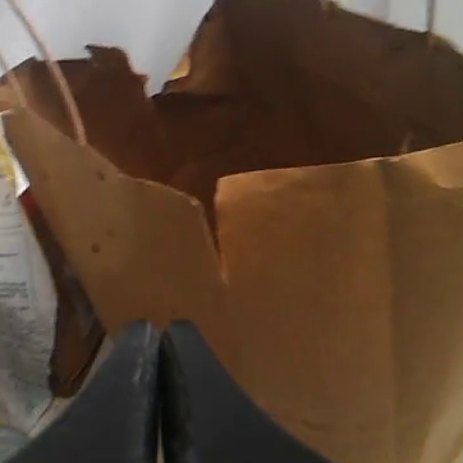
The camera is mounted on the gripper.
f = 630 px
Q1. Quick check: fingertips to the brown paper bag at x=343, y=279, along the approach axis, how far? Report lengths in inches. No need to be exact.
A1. Approximately 5 in

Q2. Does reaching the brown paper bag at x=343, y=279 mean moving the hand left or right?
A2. Right

